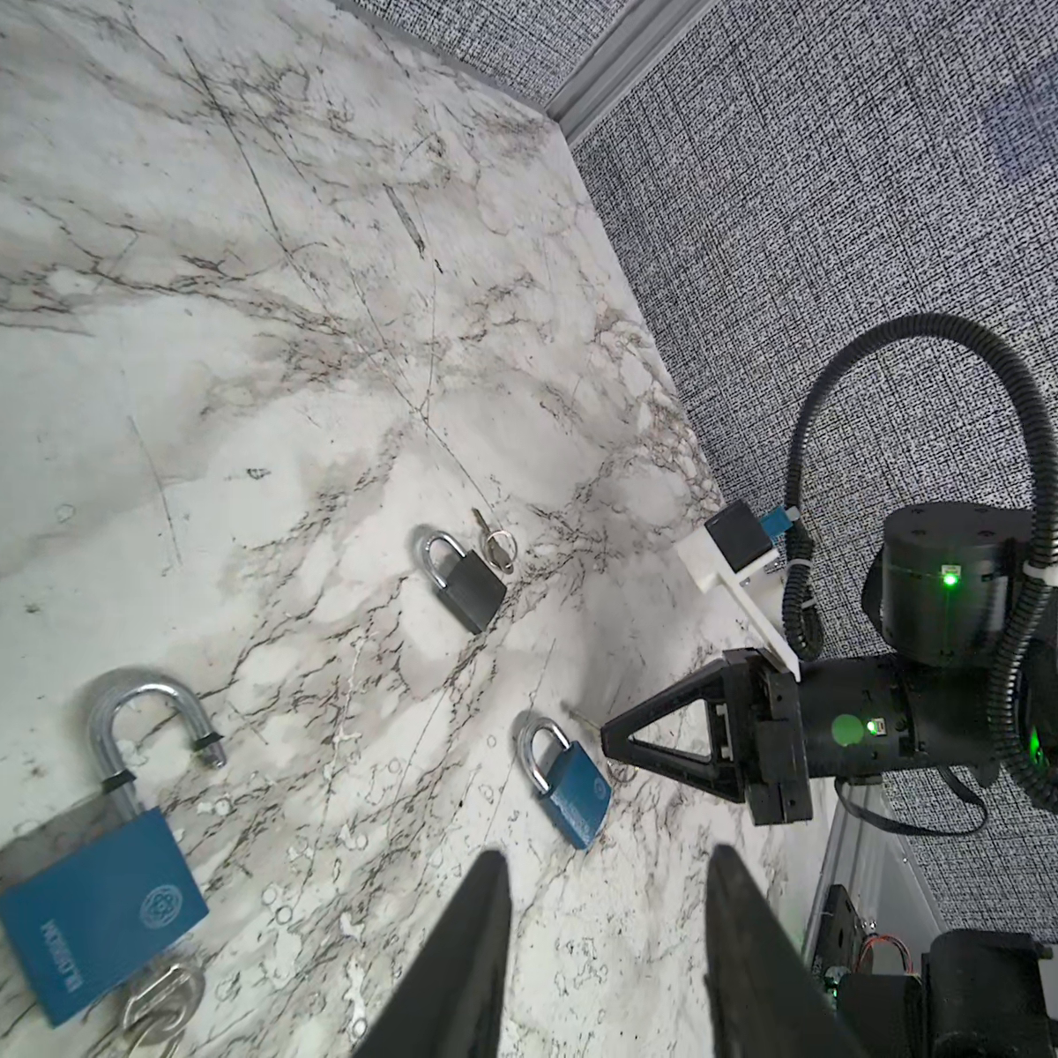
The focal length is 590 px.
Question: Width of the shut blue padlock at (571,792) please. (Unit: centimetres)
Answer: 3.3

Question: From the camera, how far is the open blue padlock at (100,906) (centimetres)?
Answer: 15.8

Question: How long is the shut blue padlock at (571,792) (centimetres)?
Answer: 6.5

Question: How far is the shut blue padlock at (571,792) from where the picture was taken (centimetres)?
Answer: 30.2

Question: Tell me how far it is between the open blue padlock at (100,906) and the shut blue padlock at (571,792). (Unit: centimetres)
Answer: 18.8

